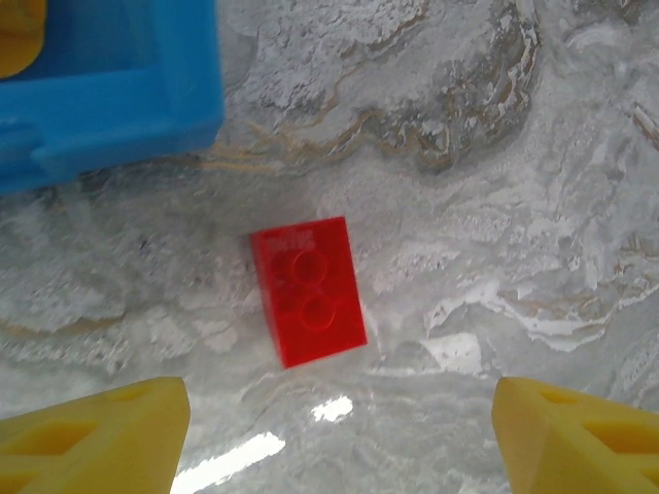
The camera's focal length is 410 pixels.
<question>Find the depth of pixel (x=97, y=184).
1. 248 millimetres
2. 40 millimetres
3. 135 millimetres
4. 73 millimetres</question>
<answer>3. 135 millimetres</answer>
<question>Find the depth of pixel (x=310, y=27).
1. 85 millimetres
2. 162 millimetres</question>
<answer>2. 162 millimetres</answer>
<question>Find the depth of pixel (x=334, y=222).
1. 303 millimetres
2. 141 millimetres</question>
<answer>2. 141 millimetres</answer>
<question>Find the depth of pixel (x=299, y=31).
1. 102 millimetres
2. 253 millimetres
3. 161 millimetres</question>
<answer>3. 161 millimetres</answer>
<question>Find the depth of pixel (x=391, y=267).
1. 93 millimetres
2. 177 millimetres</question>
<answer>2. 177 millimetres</answer>
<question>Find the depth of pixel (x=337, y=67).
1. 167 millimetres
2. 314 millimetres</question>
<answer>1. 167 millimetres</answer>
